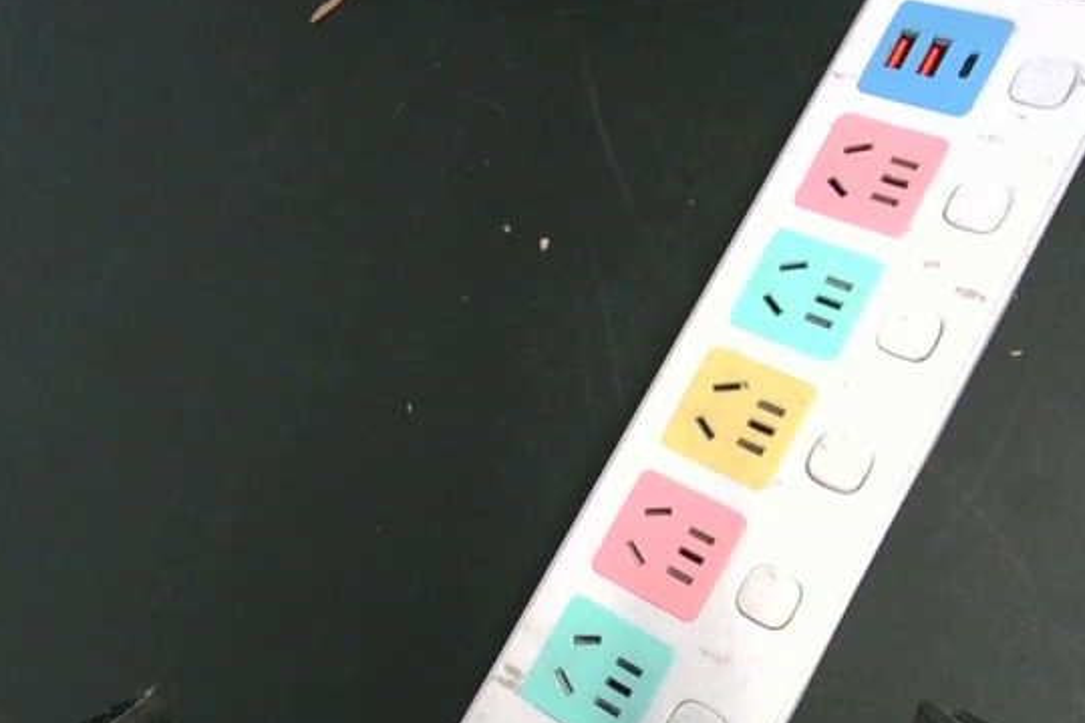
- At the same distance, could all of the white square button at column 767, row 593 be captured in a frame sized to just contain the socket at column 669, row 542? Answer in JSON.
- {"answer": "yes"}
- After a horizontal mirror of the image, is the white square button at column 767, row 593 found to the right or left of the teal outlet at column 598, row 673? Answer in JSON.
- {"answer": "left"}
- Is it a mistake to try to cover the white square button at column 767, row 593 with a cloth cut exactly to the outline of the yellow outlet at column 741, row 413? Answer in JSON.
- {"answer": "no"}
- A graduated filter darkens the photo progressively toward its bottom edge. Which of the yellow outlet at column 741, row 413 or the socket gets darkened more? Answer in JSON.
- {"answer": "the socket"}
